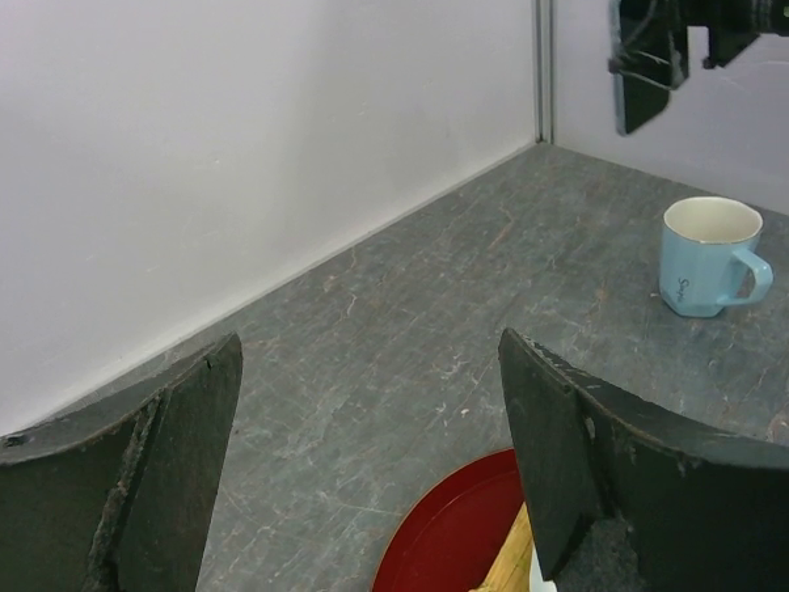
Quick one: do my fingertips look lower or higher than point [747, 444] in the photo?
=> Higher
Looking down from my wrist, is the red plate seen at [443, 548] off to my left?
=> No
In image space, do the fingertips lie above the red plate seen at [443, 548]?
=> Yes
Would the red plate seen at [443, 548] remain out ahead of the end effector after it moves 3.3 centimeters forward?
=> No
